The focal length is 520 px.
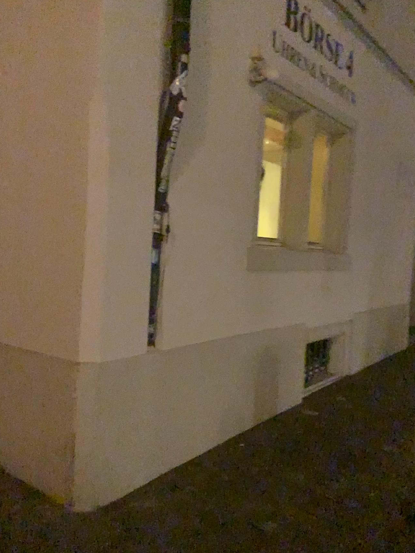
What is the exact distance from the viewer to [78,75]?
2.62m

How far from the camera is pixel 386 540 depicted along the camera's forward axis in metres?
2.61

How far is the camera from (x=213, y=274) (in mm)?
3441

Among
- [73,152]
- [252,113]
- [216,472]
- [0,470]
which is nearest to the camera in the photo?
[73,152]

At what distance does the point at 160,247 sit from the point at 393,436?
2429mm

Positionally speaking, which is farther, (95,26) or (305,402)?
(305,402)

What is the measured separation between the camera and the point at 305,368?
4.80m

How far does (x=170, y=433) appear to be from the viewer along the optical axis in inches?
125

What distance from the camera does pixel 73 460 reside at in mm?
2651

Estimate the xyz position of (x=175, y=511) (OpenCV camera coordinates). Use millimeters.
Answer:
(-171, 1234, 2716)

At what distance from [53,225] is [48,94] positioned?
2.32 feet

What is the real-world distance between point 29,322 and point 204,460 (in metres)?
1.42

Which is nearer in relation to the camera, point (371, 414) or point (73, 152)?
point (73, 152)

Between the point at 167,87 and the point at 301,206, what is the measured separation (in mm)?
2017

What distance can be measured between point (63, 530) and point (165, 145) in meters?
2.07

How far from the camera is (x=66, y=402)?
2679 millimetres

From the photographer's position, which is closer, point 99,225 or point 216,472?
point 99,225

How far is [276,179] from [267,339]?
59.0 inches

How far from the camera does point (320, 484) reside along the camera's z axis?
10.3ft

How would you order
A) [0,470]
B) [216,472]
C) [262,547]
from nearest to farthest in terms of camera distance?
[262,547] → [0,470] → [216,472]

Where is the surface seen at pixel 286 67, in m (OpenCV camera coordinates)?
(0.62, -1.64, 4.05)

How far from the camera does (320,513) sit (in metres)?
2.80

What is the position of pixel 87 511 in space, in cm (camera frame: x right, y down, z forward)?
(-61, 120, 265)
